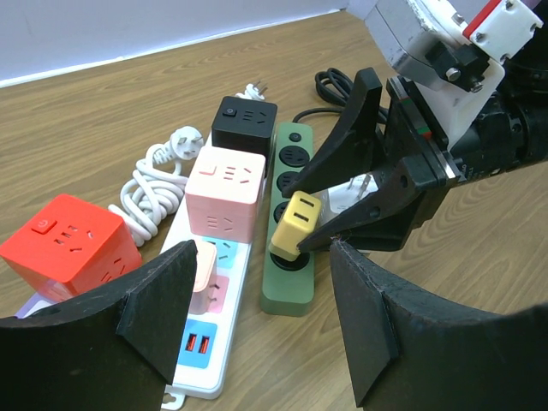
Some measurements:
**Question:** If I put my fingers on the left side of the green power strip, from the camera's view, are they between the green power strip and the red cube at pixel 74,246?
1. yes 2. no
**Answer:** 1

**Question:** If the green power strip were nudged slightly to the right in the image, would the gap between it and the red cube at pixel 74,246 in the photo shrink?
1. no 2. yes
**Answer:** 1

